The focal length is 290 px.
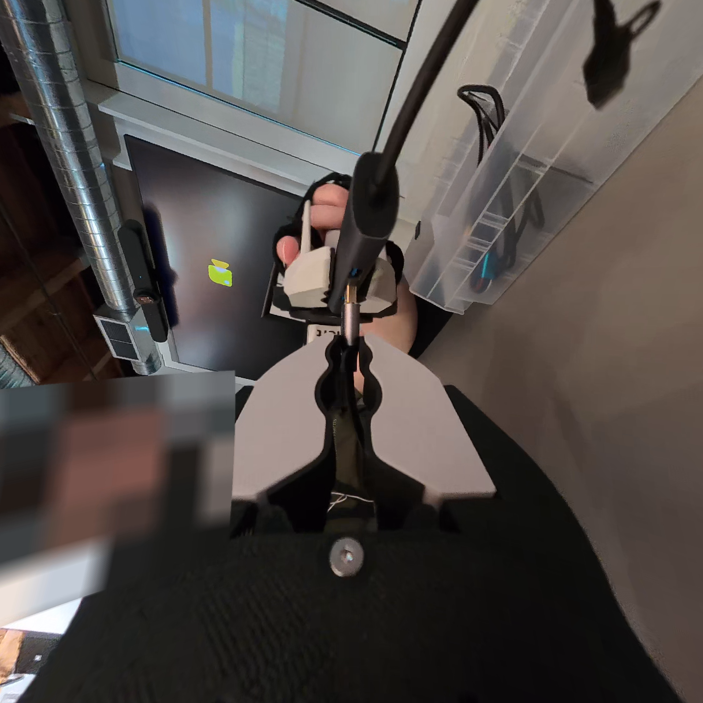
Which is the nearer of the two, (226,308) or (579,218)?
(579,218)

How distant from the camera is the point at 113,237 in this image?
2563 mm

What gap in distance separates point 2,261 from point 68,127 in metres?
1.401

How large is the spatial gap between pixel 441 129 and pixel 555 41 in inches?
8.94

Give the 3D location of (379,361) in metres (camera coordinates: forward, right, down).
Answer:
(0.107, 0.010, 0.004)

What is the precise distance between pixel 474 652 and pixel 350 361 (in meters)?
0.109

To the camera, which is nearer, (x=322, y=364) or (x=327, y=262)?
(x=322, y=364)

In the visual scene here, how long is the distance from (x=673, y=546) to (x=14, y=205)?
12.775 ft

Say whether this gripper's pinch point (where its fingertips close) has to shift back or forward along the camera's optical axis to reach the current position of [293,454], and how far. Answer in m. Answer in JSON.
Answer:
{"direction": "back", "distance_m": 0.072}

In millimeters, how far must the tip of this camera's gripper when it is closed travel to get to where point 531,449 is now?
189

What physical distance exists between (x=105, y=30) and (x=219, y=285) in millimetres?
2092

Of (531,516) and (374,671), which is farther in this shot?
(531,516)

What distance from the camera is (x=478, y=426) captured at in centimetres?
8.0

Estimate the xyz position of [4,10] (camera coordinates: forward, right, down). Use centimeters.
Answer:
(153.2, -180.2, -177.0)

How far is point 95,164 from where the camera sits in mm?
2161

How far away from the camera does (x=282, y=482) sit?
0.066 m

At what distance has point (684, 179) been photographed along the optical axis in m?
0.177

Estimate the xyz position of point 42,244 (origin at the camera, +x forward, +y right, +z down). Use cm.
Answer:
(272.4, -285.6, -99.3)

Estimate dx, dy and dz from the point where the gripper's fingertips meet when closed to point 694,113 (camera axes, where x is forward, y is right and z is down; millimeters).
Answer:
(35, 211, -139)

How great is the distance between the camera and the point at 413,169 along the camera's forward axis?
8.362 feet

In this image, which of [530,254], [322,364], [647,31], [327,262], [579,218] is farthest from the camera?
[530,254]

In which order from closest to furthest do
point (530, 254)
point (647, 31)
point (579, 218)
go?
point (647, 31), point (579, 218), point (530, 254)

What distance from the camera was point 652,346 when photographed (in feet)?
0.563

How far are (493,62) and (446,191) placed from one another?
0.133 meters

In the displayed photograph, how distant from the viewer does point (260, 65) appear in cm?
220.6

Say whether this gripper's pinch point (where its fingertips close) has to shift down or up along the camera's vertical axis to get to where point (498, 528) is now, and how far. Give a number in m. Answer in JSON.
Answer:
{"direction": "down", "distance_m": 0.042}

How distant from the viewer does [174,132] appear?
2.187 meters
